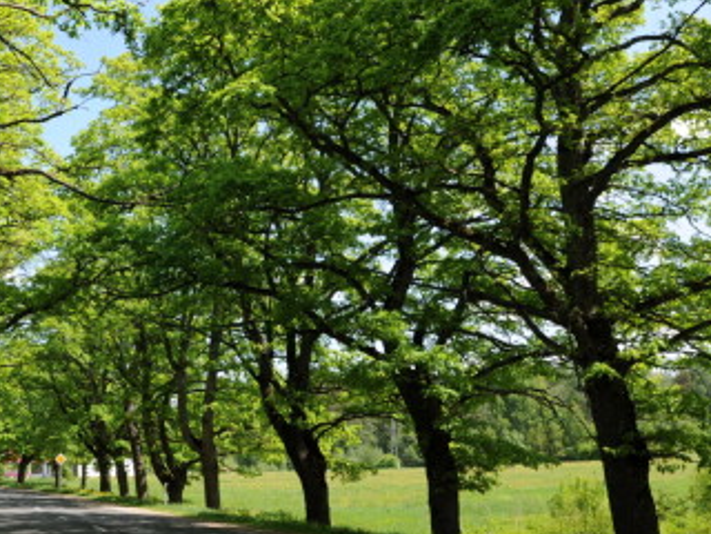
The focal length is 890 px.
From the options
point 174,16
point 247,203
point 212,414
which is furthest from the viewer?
point 212,414

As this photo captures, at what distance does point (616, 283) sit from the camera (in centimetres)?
1892

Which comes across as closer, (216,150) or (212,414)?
(216,150)

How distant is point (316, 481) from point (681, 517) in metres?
12.6

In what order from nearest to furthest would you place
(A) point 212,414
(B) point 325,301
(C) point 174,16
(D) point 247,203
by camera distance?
(C) point 174,16
(D) point 247,203
(B) point 325,301
(A) point 212,414

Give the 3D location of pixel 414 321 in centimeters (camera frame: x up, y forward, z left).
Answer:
(-129, 2151, -133)

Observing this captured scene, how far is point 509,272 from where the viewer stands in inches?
870

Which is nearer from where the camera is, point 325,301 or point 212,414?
point 325,301

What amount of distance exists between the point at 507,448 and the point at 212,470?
1626 centimetres

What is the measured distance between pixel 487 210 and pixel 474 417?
20.9 feet

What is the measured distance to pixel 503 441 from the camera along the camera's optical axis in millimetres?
22928

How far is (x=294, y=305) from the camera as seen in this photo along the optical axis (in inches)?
844

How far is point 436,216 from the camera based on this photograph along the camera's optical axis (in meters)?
17.0

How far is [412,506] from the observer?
49927mm

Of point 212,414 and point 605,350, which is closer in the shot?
point 605,350

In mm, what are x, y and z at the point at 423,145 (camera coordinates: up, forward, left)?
(2753, 20470, -1475)

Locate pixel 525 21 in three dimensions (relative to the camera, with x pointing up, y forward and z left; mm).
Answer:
(3805, 14147, -2575)

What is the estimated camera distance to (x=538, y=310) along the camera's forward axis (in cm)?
1939

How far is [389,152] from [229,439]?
2791 centimetres

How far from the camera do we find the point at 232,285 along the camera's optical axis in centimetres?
2116

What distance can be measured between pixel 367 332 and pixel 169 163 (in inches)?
251

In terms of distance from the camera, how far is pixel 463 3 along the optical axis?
44.3ft

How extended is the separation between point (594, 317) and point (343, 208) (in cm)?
694
